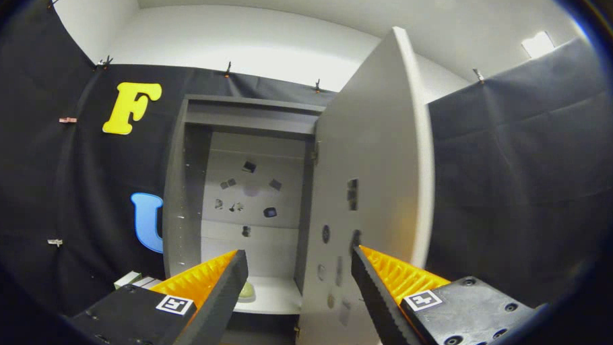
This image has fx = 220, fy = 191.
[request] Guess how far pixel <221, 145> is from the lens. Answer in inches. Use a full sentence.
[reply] In this image, the depth of pixel <221, 145> is roughly 29.3 in.
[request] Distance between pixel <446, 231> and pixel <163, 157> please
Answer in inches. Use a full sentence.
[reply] The estimated distance from pixel <163, 157> to pixel <446, 231> is 52.4 in.
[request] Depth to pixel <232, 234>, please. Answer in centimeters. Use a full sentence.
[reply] Relative to the camera, pixel <232, 234> sits at a depth of 72.8 cm.
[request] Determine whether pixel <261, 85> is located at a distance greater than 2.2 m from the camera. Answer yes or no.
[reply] no
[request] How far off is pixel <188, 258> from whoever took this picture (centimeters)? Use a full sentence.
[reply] Pixel <188, 258> has a depth from the camera of 54.0 cm.
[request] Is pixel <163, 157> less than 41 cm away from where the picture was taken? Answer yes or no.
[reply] no
